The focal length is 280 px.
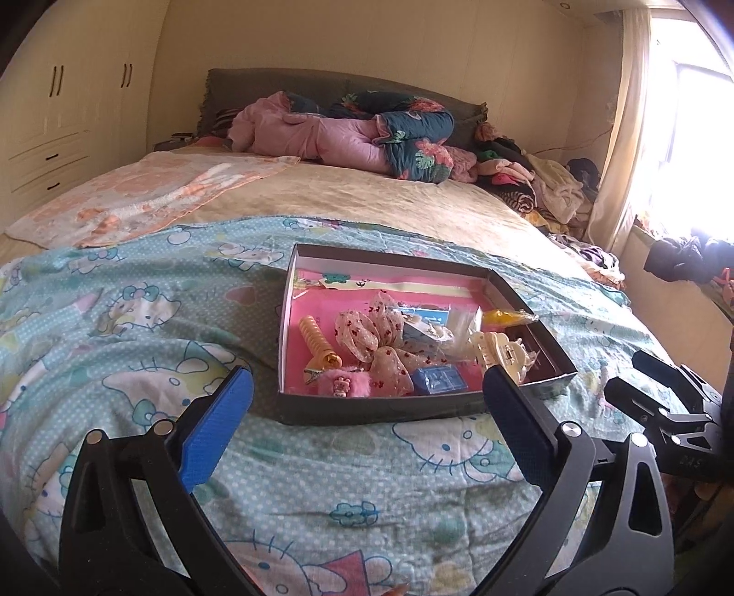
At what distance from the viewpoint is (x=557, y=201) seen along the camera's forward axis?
1.444 meters

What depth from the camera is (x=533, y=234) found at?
0.873 metres

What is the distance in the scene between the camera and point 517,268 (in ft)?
1.798

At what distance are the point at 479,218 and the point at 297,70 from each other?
1.818m

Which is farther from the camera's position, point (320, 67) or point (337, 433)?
point (320, 67)

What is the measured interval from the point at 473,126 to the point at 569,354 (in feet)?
6.678

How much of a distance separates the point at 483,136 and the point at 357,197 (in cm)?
159.5

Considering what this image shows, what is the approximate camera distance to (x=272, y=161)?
1048 millimetres

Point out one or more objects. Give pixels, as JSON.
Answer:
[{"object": "window", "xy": [688, 136]}]

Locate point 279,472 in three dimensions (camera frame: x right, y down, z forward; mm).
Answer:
(-57, 115, 155)

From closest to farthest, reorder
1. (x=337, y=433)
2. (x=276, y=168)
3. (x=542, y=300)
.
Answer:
(x=337, y=433)
(x=542, y=300)
(x=276, y=168)

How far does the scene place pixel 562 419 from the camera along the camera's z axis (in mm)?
222

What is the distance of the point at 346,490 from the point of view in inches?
6.10

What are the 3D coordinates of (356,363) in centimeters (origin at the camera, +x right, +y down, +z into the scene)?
(-0.9, 5.6, 23.8)

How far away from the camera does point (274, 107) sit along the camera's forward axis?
4.672 feet

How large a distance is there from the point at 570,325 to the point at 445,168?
1038mm

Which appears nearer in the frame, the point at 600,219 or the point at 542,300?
the point at 542,300

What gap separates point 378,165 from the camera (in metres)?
1.155
